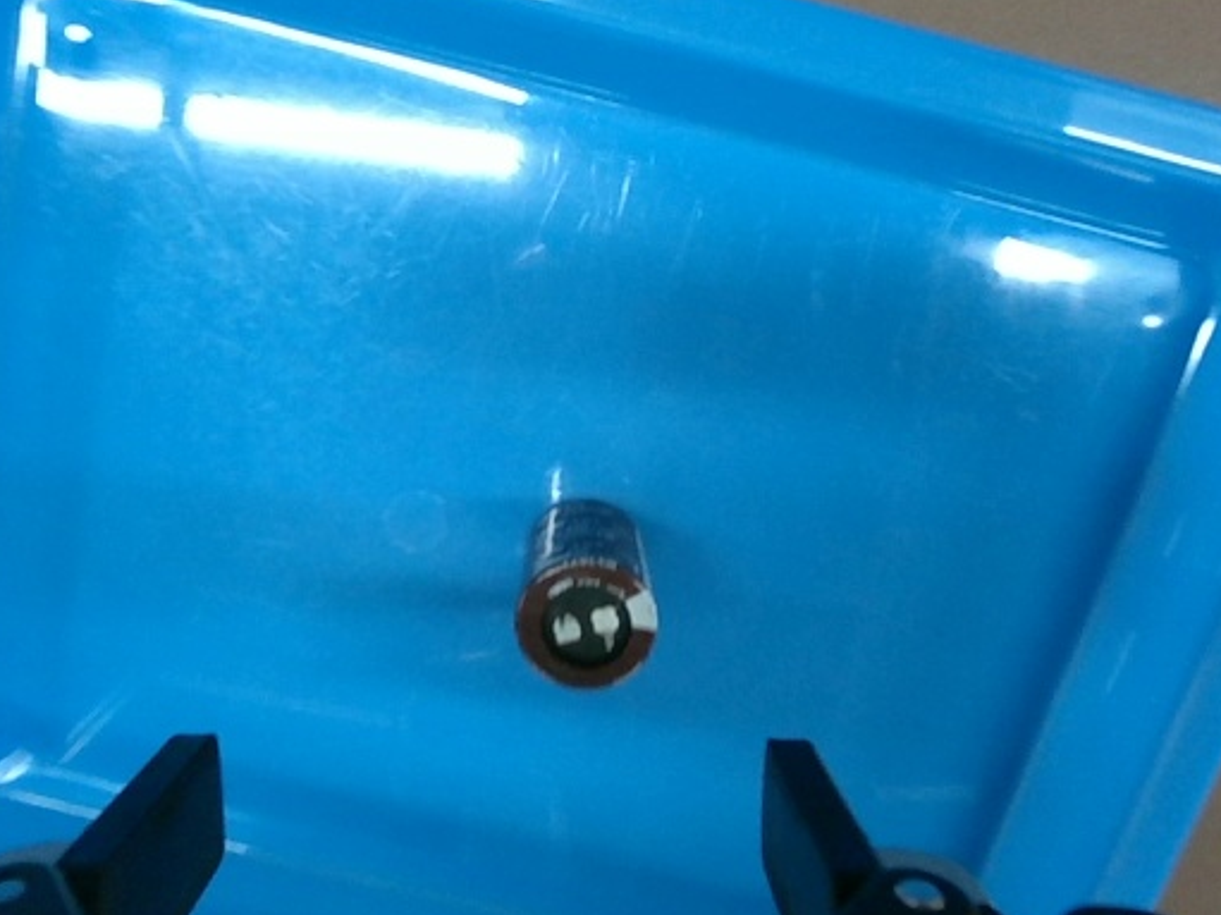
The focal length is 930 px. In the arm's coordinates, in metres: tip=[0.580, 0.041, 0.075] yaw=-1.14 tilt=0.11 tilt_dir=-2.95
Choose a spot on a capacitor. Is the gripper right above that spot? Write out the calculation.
Capacitor: at (588, 596)
Where the gripper would land: (518, 624)
Offset right in the picture ~ 0.018 m
Offset up in the picture ~ 0.024 m
Picture right, in the arm's axes = (cos(yaw), sin(yaw)) = (cos(-1.14), sin(-1.14)) = (0.418, -0.909)
Picture up, in the arm's axes = (-sin(yaw), cos(yaw)) = (0.909, 0.418)
Move = offset right * picture right + offset up * picture up = 0.018 * (0.418, -0.909) + 0.024 * (0.909, 0.418) = (0.029, -0.006) m
Target = tip + move = (0.580, 0.041) + (0.029, -0.006) = (0.609, 0.035) m
Distance to move = sqrt(0.029**2 + (-0.006)**2) = 0.030 m
Lined up (within 0.02 m)? 0.030 >= 0.02, so no
